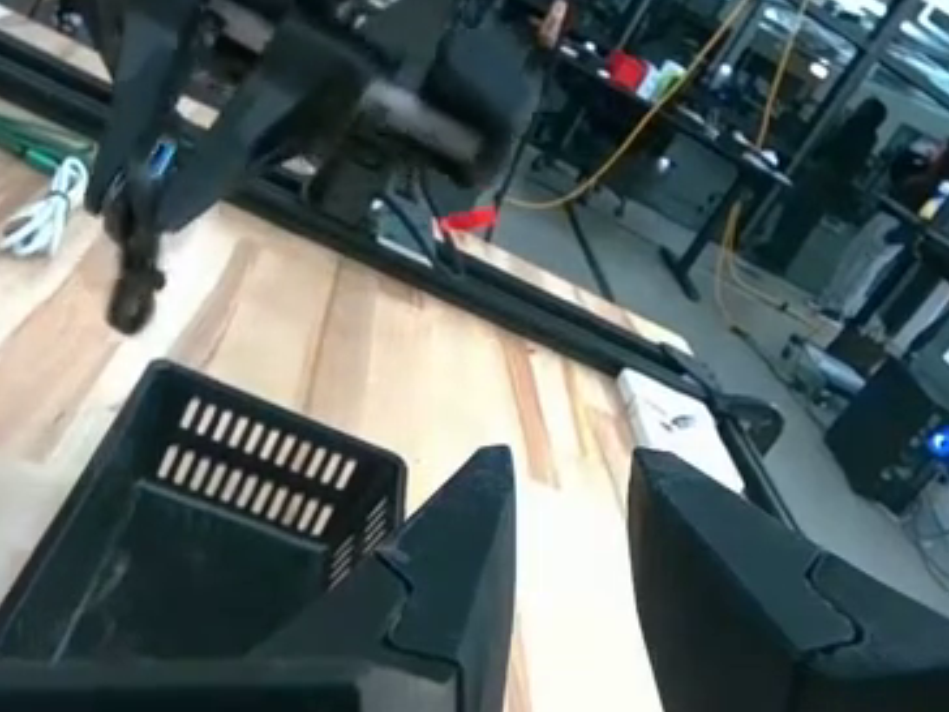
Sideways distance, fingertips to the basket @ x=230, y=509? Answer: Left: 0.127 metres
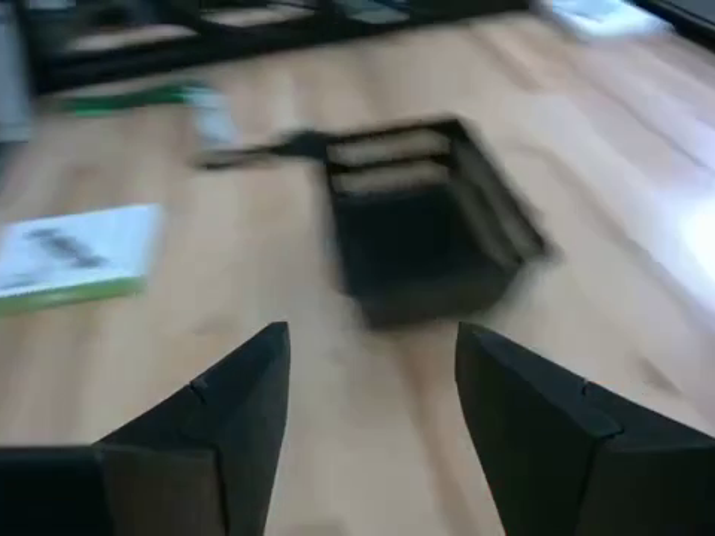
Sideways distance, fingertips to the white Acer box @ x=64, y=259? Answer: Left: 0.201 metres
